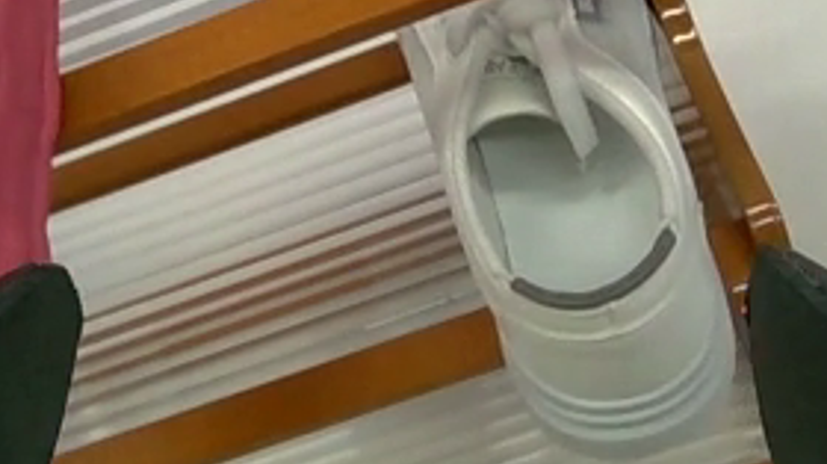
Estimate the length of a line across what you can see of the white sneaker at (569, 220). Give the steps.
True size: about 6.5 cm
Opposite edges: (467, 251), (693, 183)
Size in pixels = sqrt((693 - 467)^2 + (251 - 183)^2) = 236 px
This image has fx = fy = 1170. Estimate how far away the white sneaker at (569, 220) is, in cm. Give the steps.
Distance = focal length * true size / size in pixels = 1170 * 6.5 / 236 = 32.2 cm
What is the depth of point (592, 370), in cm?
31.9
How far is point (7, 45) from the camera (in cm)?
29.2
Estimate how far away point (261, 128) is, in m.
0.46
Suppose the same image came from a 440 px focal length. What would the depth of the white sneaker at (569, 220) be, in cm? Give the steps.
Distance = focal length * true size / size in pixels = 440 * 6.5 / 236 = 12.1 cm
